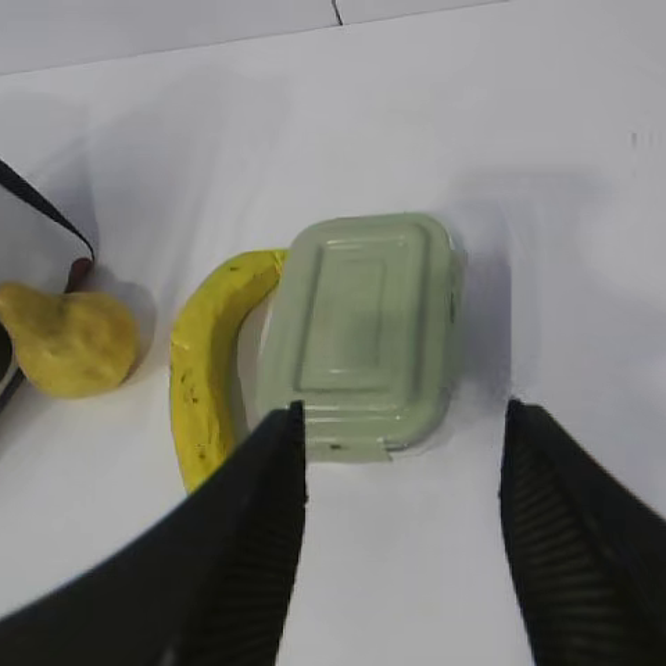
left/right distance from the fingertips to the pear at pixel <75, 340>
(Unit: mm) No need to be exact. Answer: 196 to the left
How far am I from the bag at pixel <17, 239>, measured at the fingertips? (Unit: mm) No need to be exact. Just the number. Answer: 435
How far is it, along the gripper's heading, from the fingertips to the pear at pixel <75, 340>? (Unit: mm) No need to be exact. Just the number. Answer: 283
